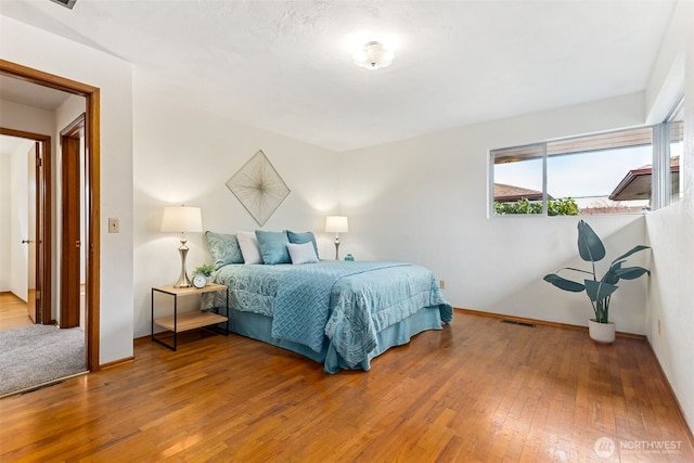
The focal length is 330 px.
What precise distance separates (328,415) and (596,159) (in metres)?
3.82

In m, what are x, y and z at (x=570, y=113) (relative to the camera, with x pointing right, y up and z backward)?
(2.45, 1.29, -3.61)

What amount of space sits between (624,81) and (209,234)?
14.4ft

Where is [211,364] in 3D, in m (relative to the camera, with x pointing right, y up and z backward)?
(-1.06, -1.05, -2.60)

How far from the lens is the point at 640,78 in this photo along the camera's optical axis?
2.98m

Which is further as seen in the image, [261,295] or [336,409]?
[261,295]

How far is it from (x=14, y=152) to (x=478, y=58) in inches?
266

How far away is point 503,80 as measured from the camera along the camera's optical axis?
9.82 ft

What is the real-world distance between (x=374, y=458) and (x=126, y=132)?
286 cm

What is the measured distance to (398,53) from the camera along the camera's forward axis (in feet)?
8.31

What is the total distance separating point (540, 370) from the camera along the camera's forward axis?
99.6 inches

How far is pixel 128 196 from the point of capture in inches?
104

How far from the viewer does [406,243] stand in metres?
4.89

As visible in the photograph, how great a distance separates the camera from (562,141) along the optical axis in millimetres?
3793

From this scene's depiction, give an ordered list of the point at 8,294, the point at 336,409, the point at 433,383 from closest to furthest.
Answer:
the point at 336,409 → the point at 433,383 → the point at 8,294

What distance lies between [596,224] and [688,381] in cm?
209

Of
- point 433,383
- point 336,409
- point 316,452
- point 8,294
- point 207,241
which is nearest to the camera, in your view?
point 316,452

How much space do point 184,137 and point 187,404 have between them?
9.00 ft

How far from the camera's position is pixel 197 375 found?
7.88 feet

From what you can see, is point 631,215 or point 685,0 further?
point 631,215

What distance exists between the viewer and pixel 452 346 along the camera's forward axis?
305 cm

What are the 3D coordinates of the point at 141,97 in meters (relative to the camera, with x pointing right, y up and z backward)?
(-2.01, 1.31, -3.22)

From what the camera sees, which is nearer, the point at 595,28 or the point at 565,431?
the point at 565,431
